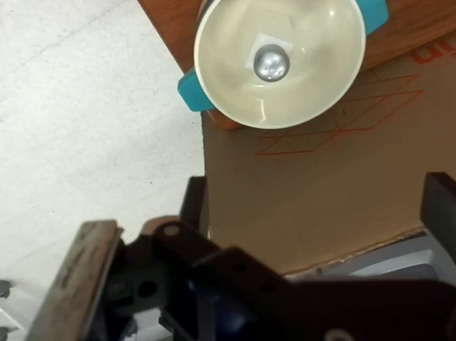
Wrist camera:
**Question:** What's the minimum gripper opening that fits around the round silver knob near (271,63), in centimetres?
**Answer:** 2.5 cm

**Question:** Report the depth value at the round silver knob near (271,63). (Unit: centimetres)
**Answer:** 26.8 cm

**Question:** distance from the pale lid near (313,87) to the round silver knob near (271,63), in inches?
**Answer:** 2.2 in

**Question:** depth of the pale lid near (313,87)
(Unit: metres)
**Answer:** 0.309 m

